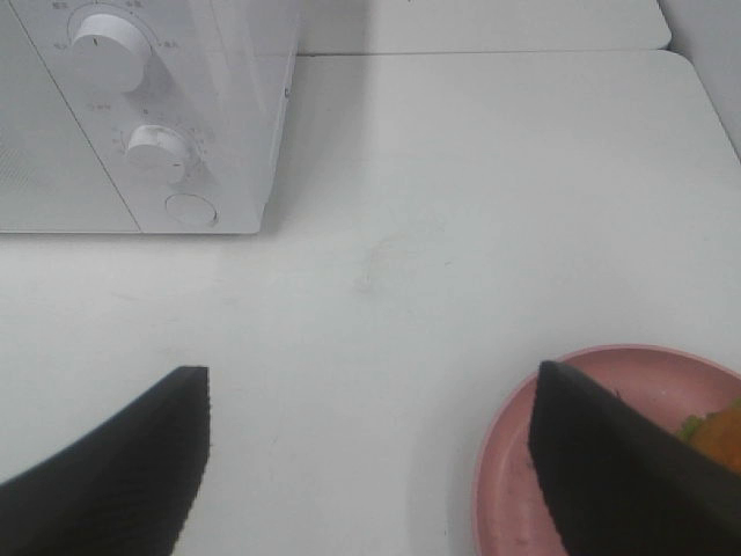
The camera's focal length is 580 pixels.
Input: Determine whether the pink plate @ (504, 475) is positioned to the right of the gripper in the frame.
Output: yes
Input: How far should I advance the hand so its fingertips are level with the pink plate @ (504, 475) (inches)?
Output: about 6.7 inches
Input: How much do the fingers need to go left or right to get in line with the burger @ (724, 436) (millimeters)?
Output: 169 millimeters right
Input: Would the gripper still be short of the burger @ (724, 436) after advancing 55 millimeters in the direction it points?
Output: yes
